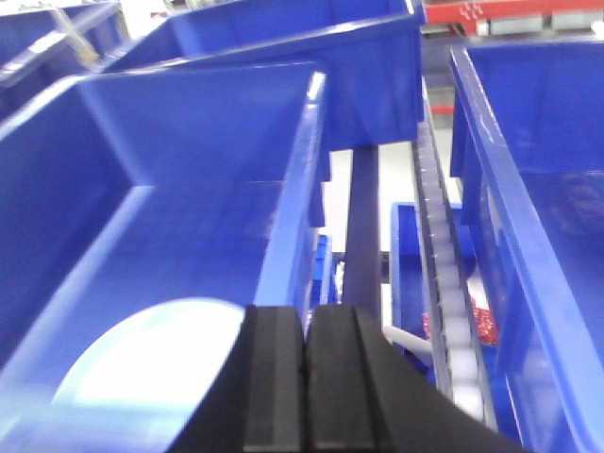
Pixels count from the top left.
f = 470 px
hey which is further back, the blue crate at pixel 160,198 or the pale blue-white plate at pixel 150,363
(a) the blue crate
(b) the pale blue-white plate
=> a
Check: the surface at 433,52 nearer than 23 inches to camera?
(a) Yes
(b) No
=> b
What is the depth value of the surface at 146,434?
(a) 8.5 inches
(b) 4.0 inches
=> a
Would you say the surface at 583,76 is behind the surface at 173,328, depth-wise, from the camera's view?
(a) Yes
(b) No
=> a
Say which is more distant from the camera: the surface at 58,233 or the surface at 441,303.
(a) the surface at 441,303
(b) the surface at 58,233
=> b
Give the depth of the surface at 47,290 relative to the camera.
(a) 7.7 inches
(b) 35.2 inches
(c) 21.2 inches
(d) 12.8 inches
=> c
